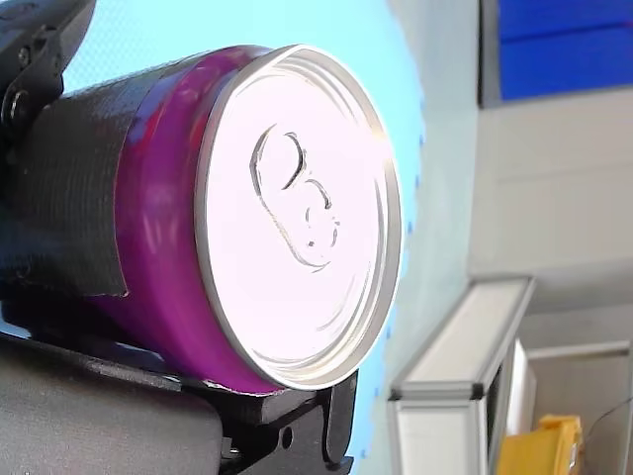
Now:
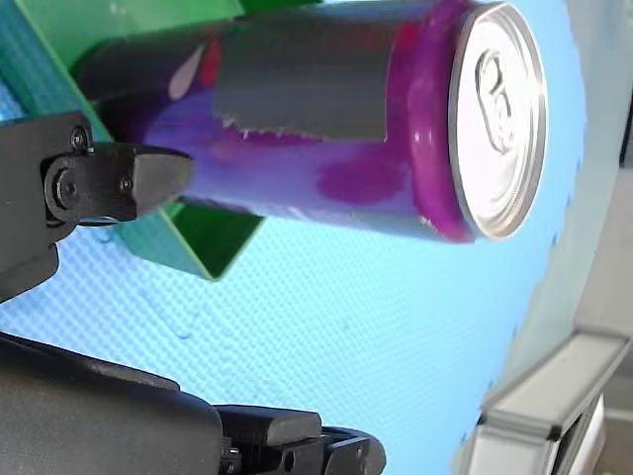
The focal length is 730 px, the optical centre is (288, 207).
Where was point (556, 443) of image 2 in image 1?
[482, 401]
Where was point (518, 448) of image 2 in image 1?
[446, 411]
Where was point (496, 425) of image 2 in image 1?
[413, 397]
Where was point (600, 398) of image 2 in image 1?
[517, 342]
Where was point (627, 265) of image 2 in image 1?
[509, 208]
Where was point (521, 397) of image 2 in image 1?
[434, 361]
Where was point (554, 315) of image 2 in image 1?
[444, 274]
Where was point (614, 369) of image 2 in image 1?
[522, 312]
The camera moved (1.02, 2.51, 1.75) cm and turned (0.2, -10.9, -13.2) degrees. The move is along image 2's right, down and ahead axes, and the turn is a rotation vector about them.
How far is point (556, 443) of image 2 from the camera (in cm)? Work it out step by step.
Match in image 1: (482, 401)
Lens distortion: too large to triangulate
Depth ≈ 112.6 cm
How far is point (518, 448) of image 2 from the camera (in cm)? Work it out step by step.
Match in image 1: (446, 411)
Lens distortion: too large to triangulate
Depth ≈ 115.9 cm
